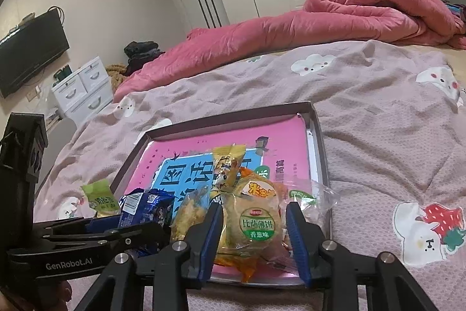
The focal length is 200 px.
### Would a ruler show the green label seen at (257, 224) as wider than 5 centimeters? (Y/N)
N.

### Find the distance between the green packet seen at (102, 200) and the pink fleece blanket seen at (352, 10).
Approx. 95.7 centimeters.

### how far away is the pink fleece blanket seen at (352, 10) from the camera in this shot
Approx. 57.9 centimeters.

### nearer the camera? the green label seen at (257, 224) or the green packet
The green label.

